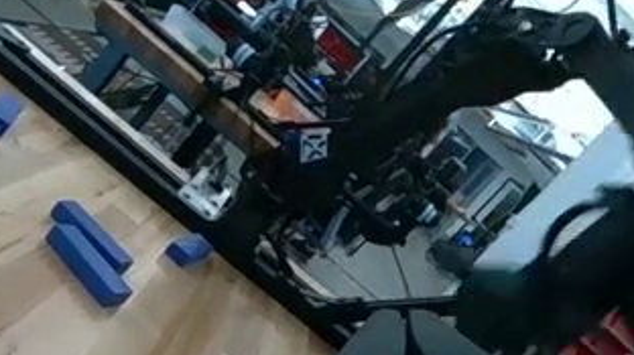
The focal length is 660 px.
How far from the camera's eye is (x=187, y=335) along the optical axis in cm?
54.5

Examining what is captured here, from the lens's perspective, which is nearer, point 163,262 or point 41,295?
point 41,295

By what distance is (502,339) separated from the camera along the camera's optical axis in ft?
1.550

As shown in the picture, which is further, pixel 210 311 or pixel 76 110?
pixel 76 110

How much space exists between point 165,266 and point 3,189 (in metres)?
0.162

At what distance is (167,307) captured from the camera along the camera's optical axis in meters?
0.561

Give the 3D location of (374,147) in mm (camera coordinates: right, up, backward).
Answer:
(64, 32, -722)

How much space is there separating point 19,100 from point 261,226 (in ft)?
0.935

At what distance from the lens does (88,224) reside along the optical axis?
1.820 ft

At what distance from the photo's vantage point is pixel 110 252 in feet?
1.764

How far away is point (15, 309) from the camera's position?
0.414m

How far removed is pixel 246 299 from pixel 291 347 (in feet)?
0.241

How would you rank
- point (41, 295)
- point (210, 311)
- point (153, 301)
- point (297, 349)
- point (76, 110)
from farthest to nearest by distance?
point (76, 110), point (297, 349), point (210, 311), point (153, 301), point (41, 295)

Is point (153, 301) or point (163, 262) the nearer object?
point (153, 301)

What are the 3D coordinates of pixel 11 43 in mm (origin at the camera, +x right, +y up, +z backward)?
(-351, 153, -786)

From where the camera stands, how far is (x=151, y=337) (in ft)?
1.640

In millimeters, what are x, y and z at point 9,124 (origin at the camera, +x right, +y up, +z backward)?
(-278, 47, -613)

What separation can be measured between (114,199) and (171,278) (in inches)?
4.64

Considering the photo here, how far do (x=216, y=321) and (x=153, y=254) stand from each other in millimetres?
91

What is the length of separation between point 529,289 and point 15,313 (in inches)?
13.70

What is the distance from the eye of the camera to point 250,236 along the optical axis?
2.544 ft

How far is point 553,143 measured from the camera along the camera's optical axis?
4266mm

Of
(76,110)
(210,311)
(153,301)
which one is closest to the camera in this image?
(153,301)
